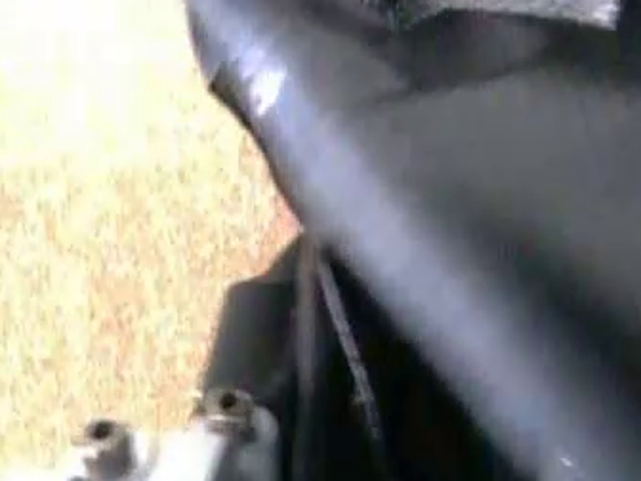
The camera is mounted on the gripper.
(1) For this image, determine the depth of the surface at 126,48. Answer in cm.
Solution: 38.8
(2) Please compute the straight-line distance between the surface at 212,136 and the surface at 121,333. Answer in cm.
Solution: 10.4
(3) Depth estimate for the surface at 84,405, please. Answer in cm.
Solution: 33.8
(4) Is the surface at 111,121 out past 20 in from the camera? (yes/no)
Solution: no
